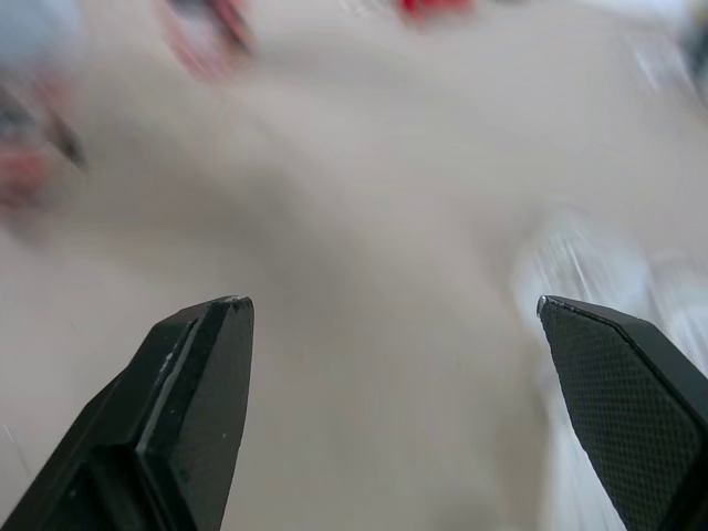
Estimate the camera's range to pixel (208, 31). It's about 35.6 cm away.
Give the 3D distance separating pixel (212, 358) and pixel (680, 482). Looks like 7.1 cm.
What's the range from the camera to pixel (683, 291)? Roughly 24.6 cm from the viewpoint.
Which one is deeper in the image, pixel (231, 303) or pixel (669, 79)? Pixel (669, 79) is the more distant one.
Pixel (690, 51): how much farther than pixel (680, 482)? Estimated 32.4 cm.
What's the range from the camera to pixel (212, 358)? That's 7.1 cm.
